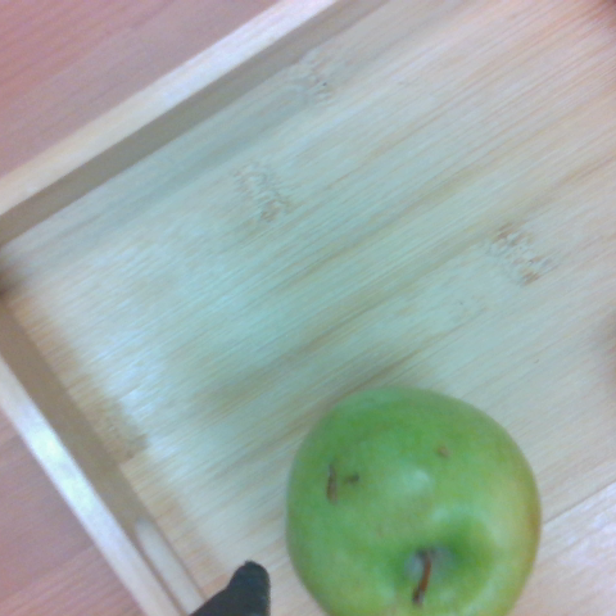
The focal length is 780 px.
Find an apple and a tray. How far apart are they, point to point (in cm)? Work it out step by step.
Apple: at (413, 502), depth ≈ 16.9 cm
Tray: at (236, 295), depth ≈ 23.4 cm
Gap in the image plane ≈ 6.3 cm
Depth gap = 23.4 - 16.9 = 6.5 cm
Total distance = √(gap in the image plane² + depth gap²) = √(6.3² + 6.5²) = 9.1 cm
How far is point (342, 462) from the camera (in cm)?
17.8
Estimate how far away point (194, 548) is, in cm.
23.8
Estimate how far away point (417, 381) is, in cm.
23.5
